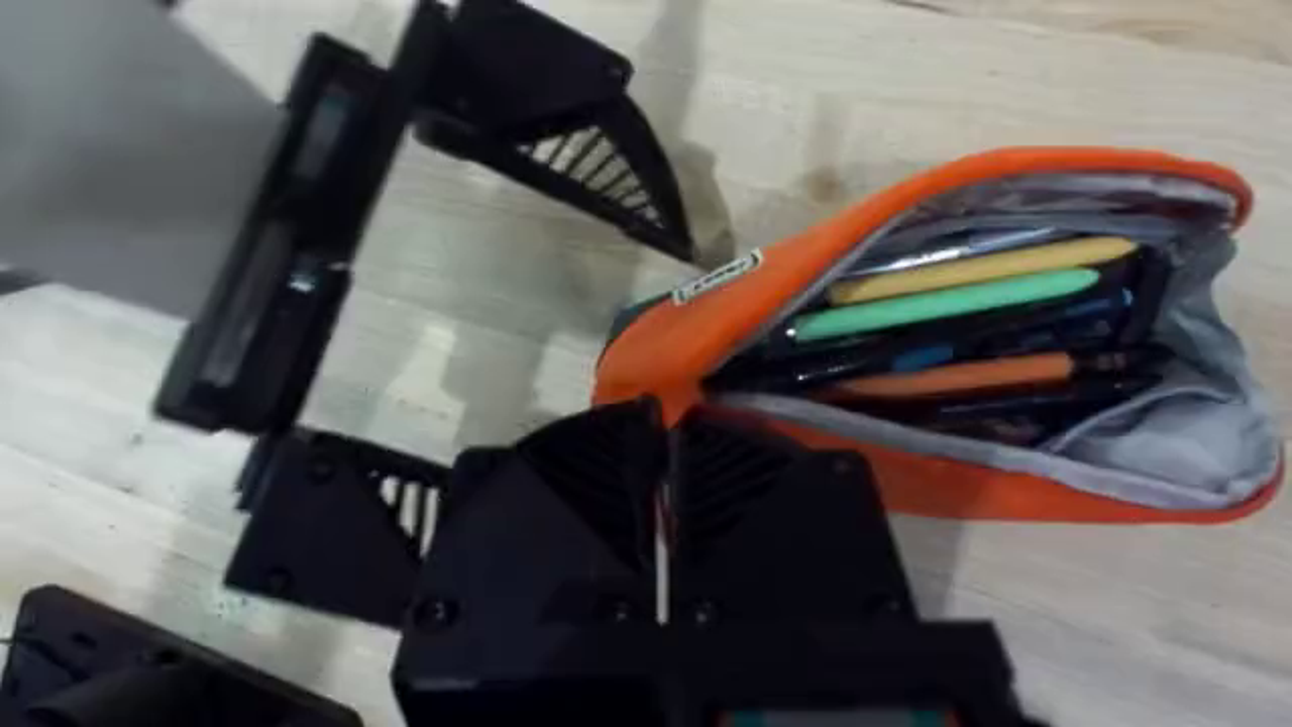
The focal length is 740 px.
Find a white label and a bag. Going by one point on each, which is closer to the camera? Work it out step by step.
White label: pixel (683, 293), depth: about 26.9 cm
Bag: pixel (1167, 457), depth: about 23.1 cm
Depths: 23.1 < 26.9
Closer to the camera: bag
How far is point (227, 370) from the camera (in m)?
0.173
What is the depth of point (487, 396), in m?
0.346
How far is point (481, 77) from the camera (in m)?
0.205
